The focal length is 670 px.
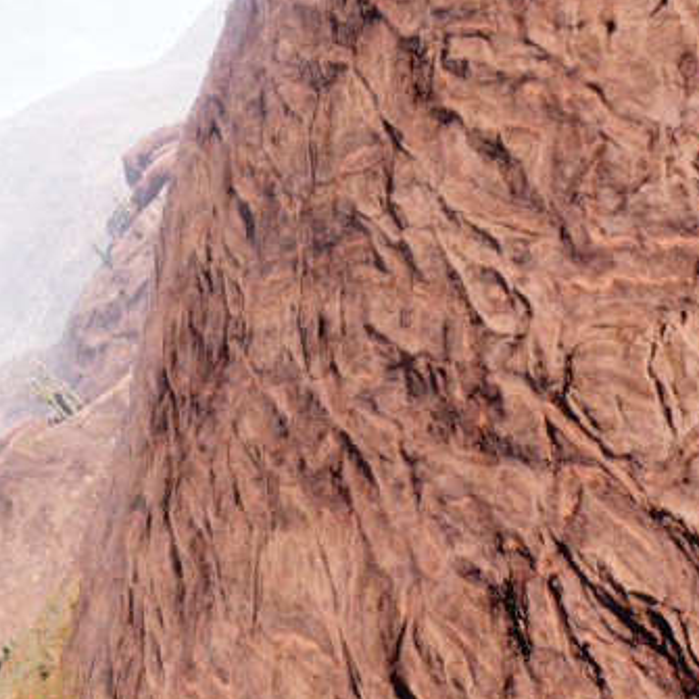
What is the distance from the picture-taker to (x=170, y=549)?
620 centimetres

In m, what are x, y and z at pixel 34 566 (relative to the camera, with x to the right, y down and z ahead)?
(-10.99, 7.57, 21.12)

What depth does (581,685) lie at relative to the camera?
3333 millimetres

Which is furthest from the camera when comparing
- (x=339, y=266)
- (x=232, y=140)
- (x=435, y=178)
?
(x=232, y=140)

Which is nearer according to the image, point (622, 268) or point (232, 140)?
point (622, 268)

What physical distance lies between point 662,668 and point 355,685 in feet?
6.08

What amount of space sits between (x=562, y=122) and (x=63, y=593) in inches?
366

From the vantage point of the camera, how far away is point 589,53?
4.46 metres

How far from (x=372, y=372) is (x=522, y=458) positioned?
140 cm

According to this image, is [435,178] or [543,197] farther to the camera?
[435,178]

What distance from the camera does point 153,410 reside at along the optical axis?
7.88 metres

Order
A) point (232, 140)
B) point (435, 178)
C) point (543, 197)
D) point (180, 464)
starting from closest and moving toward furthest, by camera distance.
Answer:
point (543, 197), point (435, 178), point (180, 464), point (232, 140)

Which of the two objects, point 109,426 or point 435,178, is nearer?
point 435,178

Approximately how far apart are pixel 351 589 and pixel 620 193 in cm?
288

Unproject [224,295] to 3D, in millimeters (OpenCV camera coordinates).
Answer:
(-1394, -568, 7237)

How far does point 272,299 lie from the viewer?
252 inches

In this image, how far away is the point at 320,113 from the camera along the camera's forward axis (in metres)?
6.54

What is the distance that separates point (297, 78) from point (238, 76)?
1558 mm

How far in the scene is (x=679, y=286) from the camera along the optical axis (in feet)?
12.3

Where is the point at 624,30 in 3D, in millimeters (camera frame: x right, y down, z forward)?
(1479, -1752, 4344)

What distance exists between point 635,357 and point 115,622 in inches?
216

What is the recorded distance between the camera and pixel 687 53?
406 centimetres

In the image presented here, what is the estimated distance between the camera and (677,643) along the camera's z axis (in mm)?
3176
